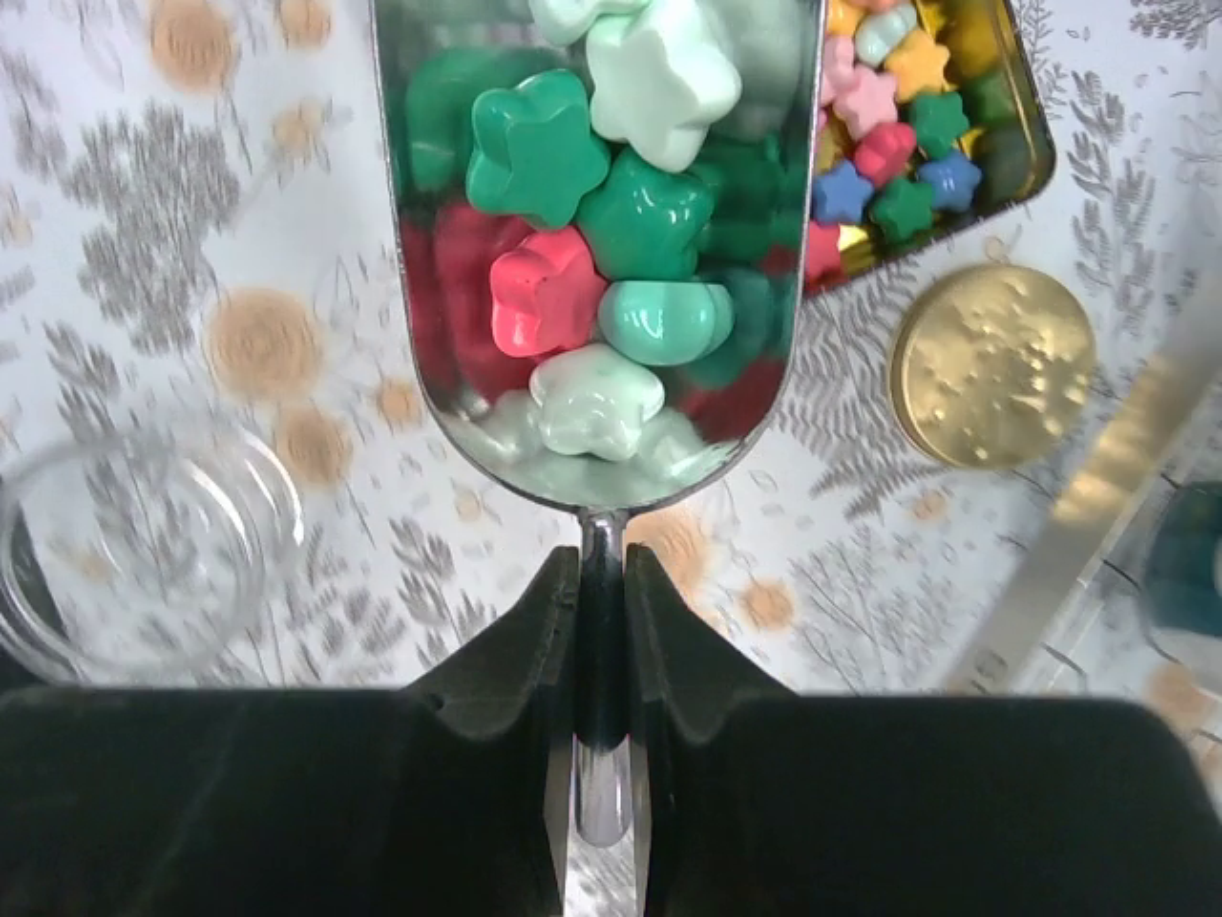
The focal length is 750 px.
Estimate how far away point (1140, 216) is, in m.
0.30
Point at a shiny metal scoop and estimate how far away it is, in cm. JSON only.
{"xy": [604, 491], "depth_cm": 12.1}
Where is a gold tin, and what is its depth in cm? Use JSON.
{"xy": [990, 367], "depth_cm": 29.9}
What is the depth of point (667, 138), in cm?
10.2
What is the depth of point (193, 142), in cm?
26.6
